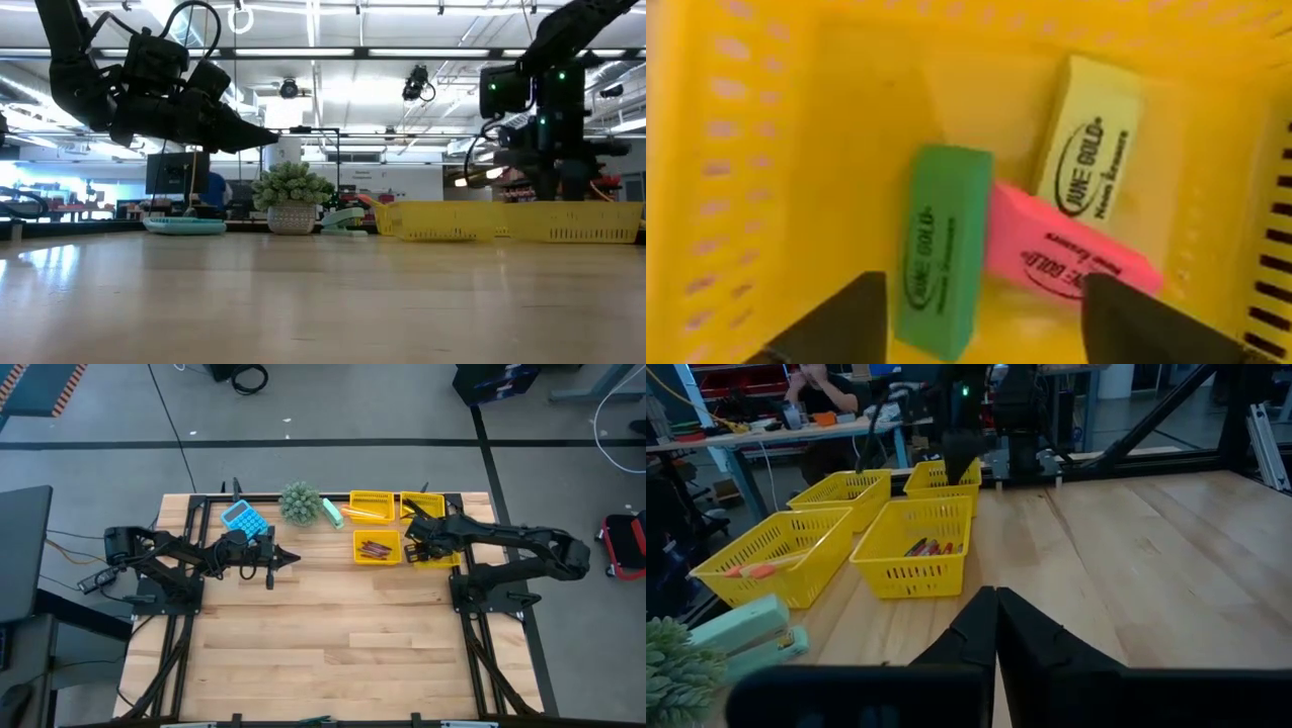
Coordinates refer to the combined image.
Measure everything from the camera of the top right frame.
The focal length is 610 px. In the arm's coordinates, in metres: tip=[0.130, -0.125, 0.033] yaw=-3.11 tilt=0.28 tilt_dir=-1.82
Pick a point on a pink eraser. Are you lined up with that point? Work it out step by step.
Pink eraser: pixel (1055, 262)
Going straight down, the gripper lands at: (975, 265)
Error right in the picture: about 0.020 m
Error up in the picture: about -0.001 m
Picture right, in the arm's axes = (cos(yaw), sin(yaw)) = (cos(-3.11), sin(-3.11)) = (-1.000, -0.032)
Picture up, in the arm's axes = (-sin(yaw), cos(yaw)) = (0.032, -1.000)
Move = error right * picture right + error up * picture up = 0.020 * (-1.000, -0.032) + (-0.001) * (0.032, -1.000) = (-0.020, 0.000) m
New position = tip + move = (0.130, -0.125) + (-0.020, 0.000) = (0.110, -0.125) m
Length of the move = sqrt((-0.020)^2 + 0.000^2) = 0.02000 m
Lined up (within 0.02 m)? 0.02000 >= 0.02, so no
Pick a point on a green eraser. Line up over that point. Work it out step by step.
Green eraser: pixel (940, 248)
Going straight down, the gripper lands at: (975, 265)
Error right in the picture: about -0.007 m
Error up in the picture: about 0.003 m
Picture right, in the arm's axes = (cos(yaw), sin(yaw)) = (cos(-3.11), sin(-3.11)) = (-1.000, -0.032)
Picture up, in the arm's axes = (-sin(yaw), cos(yaw)) = (0.032, -1.000)
Move = error right * picture right + error up * picture up = -0.007 * (-1.000, -0.032) + 0.003 * (0.032, -1.000) = (0.007, -0.003) m
New position = tip + move = (0.130, -0.125) + (0.007, -0.003) = (0.137, -0.128) m
Length of the move = sqrt(0.007^2 + (-0.003)^2) = 0.008 m
Lined up before moving (within 0.02 m)? 0.008 < 0.02, so yes
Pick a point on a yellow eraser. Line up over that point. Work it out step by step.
Yellow eraser: pixel (1087, 148)
Going straight down, the gripper lands at: (975, 265)
Error right in the picture: about 0.030 m
Error up in the picture: about 0.026 m
Picture right, in the arm's axes = (cos(yaw), sin(yaw)) = (cos(-3.11), sin(-3.11)) = (-1.000, -0.032)
Picture up, in the arm's axes = (-sin(yaw), cos(yaw)) = (0.032, -1.000)
Move = error right * picture right + error up * picture up = 0.030 * (-1.000, -0.032) + 0.026 * (0.032, -1.000) = (-0.029, -0.027) m
New position = tip + move = (0.130, -0.125) + (-0.029, -0.027) = (0.101, -0.152) m
Length of the move = sqrt((-0.029)^2 + (-0.027)^2) = 0.040 m
Lined up before moving (within 0.02 m)? 0.040 >= 0.02, so no
